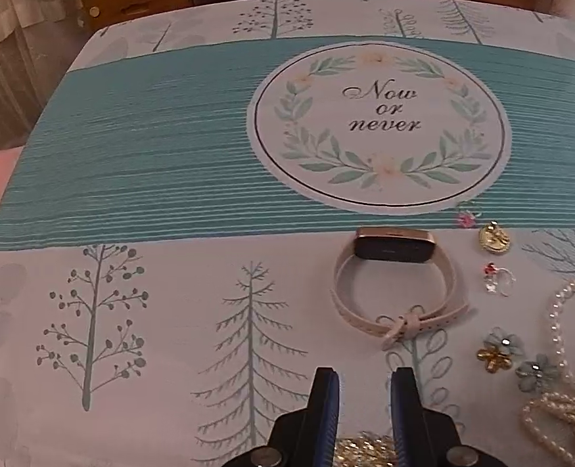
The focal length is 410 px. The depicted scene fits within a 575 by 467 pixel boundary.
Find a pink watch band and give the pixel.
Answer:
(397, 284)

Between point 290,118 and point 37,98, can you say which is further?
point 37,98

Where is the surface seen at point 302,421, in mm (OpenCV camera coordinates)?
(3, 47, 95)

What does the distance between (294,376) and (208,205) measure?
122 millimetres

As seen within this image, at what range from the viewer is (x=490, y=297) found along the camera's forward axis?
203 mm

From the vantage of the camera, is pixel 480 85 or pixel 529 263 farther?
pixel 480 85

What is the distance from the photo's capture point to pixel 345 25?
0.372m

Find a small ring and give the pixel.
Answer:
[499,280]

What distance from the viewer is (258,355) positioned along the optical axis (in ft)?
0.658

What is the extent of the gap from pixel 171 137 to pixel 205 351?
0.171m

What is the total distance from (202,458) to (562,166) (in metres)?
0.309

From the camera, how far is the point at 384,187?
0.823 ft

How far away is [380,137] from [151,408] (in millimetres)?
227

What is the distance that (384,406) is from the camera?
17.9cm

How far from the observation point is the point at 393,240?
207 millimetres

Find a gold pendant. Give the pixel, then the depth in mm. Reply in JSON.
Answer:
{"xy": [493, 238], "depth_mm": 222}

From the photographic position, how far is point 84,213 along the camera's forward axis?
26.8 centimetres

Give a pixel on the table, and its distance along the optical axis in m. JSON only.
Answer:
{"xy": [147, 152], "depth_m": 0.292}

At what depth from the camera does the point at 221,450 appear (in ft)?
0.576

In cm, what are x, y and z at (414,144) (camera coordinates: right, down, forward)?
(8.8, -6.4, 27.0)
